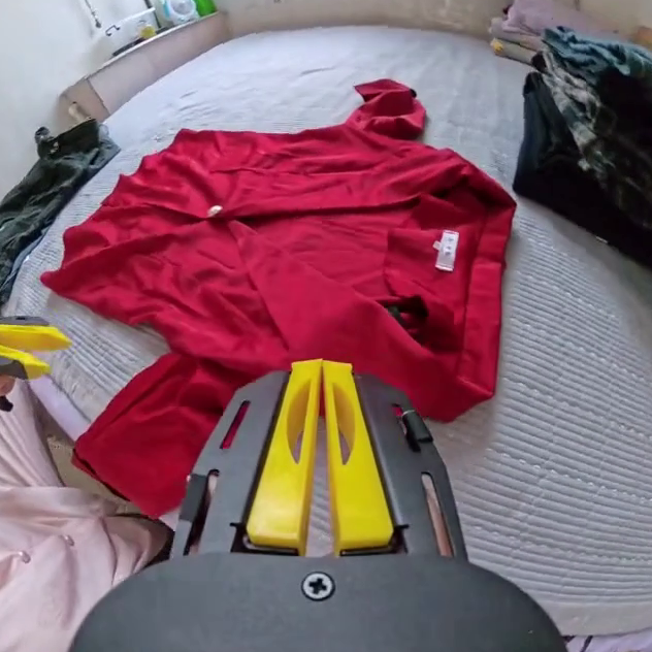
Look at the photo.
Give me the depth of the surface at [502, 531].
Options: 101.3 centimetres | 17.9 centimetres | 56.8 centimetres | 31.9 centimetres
17.9 centimetres
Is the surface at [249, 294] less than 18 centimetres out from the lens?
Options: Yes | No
No
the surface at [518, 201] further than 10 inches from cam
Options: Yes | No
Yes
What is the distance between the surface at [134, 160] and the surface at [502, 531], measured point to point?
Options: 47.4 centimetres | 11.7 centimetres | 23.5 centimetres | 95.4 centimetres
95.4 centimetres
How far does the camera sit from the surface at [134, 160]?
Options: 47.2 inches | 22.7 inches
22.7 inches
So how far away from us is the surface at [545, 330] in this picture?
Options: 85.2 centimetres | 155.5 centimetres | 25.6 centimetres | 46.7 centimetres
25.6 centimetres
